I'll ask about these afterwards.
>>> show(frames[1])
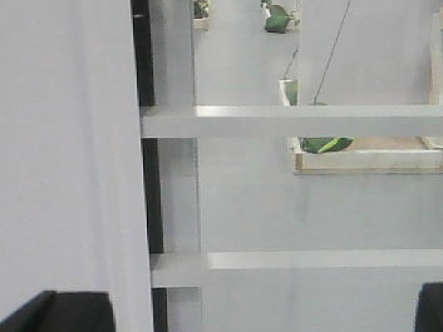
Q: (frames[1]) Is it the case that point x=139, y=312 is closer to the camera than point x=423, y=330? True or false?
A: False
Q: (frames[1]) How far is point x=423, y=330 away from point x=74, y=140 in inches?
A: 7.5 in
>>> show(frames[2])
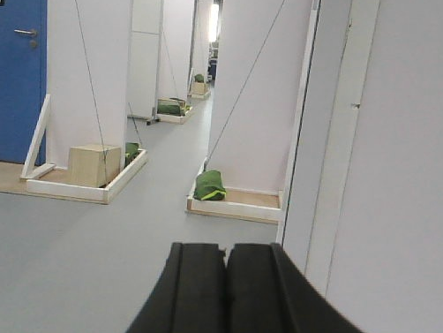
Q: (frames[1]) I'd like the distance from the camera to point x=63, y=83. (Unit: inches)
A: 10.0 in
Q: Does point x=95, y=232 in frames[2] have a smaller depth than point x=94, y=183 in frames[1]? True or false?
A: False
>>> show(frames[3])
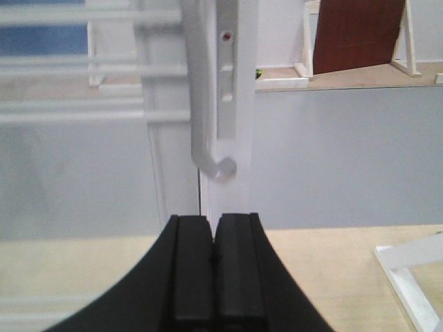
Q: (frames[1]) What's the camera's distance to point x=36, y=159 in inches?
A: 10.4 in
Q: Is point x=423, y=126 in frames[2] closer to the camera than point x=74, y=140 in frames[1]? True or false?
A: False
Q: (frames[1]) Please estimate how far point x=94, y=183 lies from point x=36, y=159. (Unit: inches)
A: 1.1 in
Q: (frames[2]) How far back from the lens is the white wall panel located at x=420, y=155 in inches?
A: 19.3 in
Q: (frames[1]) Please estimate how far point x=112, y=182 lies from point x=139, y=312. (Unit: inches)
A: 2.6 in
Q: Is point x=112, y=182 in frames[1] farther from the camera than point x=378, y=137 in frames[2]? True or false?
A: False
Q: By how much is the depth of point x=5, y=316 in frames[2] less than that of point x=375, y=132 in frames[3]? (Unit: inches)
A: 18.7 in
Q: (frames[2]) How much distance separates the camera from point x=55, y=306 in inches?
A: 67.8 in
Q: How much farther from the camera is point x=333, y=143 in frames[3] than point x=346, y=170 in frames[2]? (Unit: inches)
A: 59.8 in
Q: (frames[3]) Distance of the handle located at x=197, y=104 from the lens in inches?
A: 15.1 in
